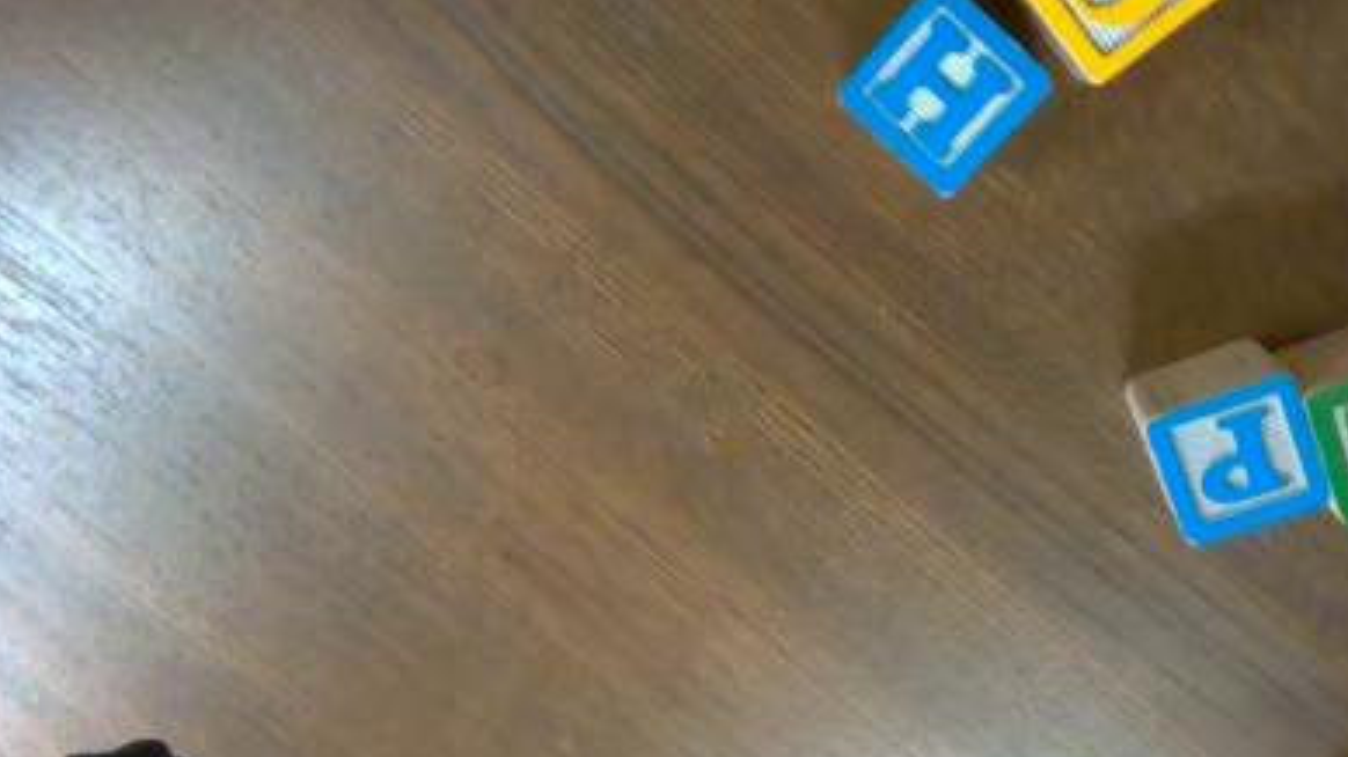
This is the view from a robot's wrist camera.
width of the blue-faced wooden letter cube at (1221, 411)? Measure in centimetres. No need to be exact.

About 3 cm

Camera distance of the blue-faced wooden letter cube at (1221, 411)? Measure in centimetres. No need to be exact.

About 22 cm

